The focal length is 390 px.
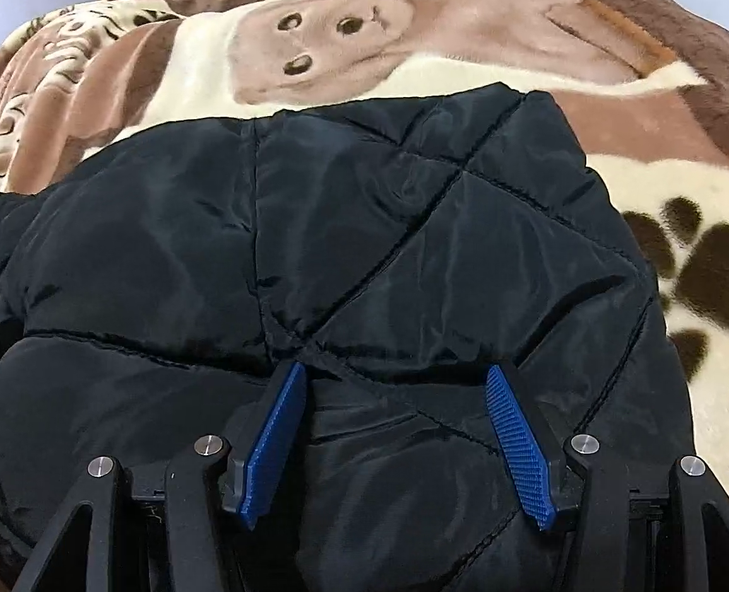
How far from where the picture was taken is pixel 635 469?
62mm

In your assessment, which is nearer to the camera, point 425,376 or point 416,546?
point 416,546

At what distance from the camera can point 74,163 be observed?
396mm

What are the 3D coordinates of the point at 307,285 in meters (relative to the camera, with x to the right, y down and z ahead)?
(-0.018, -0.003, 0.124)

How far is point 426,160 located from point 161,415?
4.96 inches

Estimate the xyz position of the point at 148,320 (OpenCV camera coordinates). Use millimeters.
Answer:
(-75, 9, 119)

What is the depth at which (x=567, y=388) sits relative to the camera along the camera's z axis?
104mm

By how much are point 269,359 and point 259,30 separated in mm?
450

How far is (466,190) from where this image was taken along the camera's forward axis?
12.9 centimetres

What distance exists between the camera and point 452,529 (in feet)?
0.28

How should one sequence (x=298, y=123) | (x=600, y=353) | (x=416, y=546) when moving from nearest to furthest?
(x=416, y=546), (x=600, y=353), (x=298, y=123)

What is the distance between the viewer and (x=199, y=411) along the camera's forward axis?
0.359 feet

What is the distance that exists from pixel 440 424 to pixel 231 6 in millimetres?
955

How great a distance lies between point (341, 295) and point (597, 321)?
0.08 meters

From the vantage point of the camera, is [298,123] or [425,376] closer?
[425,376]

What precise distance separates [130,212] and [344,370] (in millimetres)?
104

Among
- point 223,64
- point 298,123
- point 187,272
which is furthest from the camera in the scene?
point 223,64

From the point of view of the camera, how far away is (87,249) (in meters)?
0.12

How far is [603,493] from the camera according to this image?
55 mm

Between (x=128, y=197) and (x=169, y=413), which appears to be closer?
(x=169, y=413)

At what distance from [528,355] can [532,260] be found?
0.101ft

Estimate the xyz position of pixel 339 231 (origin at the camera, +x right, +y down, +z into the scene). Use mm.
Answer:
(-8, -21, 128)

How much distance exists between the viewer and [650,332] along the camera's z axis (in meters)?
0.10
